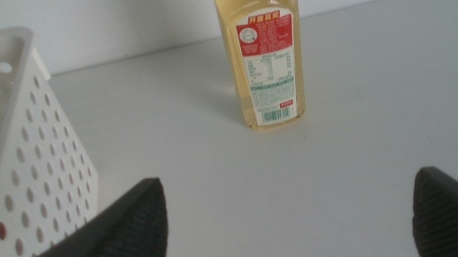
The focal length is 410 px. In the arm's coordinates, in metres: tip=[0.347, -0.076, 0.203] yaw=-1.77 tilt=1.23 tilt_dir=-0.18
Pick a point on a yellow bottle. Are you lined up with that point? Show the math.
Yellow bottle: pixel (261, 54)
Spot straight below the gripper: below the image
Gap right in the image ≈ -0.022 m
Gap up in the image ≈ 0.178 m
Image right, in the arm's axes = (cos(yaw), sin(yaw)) = (cos(-1.77), sin(-1.77)) = (-0.198, -0.980)
Image up, in the arm's axes = (-sin(yaw), cos(yaw)) = (0.980, -0.198)
Move = gap right × image right + gap up × image up = -0.022 × (-0.198, -0.980) + 0.178 × (0.980, -0.198) = (0.179, -0.014) m
Goal = tip + move = (0.347, -0.076) + (0.179, -0.014) = (0.526, -0.090) m
Distance to move = √(0.179² + (-0.014)²) = 0.180 m
Lined up (within 0.02 m)? 0.180 ≥ 0.02, so no
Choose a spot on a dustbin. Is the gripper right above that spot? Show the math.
Dustbin: pixel (32, 144)
Spot straight below the gripper: below the image
Gap right in the image ≈ -0.150 m
Gap up in the image ≈ 0.092 m
Image right, in the arm's axes = (cos(yaw), sin(yaw)) = (cos(-1.77), sin(-1.77)) = (-0.198, -0.980)
Image up, in the arm's axes = (-sin(yaw), cos(yaw)) = (0.980, -0.198)
Move = gap right × image right + gap up × image up = -0.150 × (-0.198, -0.980) + 0.092 × (0.980, -0.198) = (0.120, 0.129) m
Goal = tip + move = (0.347, -0.076) + (0.120, 0.129) = (0.467, 0.053) m
Distance to move = √(0.120² + 0.129²) = 0.176 m
Lined up (within 0.02 m)? 0.176 ≥ 0.02, so no
